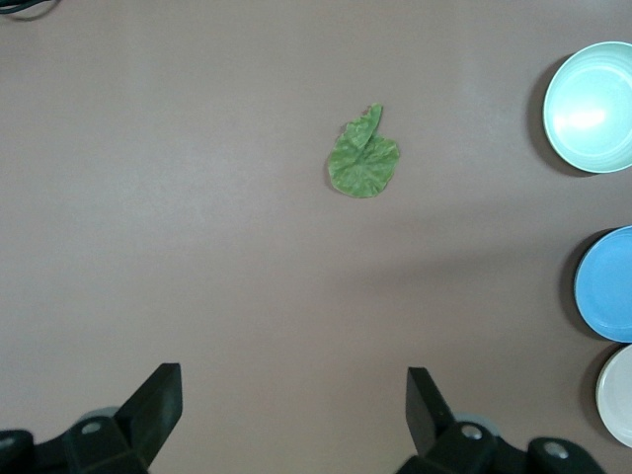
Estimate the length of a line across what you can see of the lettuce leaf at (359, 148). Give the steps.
Actual size ≈ 10.4 cm
Edges: (338, 137), (395, 166)
Size in pixels = sqrt((395 - 338)^2 + (166 - 137)^2) = 64 px
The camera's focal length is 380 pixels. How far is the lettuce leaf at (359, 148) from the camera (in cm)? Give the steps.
Depth = focal length * actual size / size in pixels = 380 * 10.4 / 64 = 61.8 cm
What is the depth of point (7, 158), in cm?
61.6
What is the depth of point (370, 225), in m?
0.636
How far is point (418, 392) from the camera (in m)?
0.131
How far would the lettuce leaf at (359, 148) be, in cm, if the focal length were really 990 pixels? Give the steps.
Depth = focal length * actual size / size in pixels = 990 * 10.4 / 64 = 160.9 cm
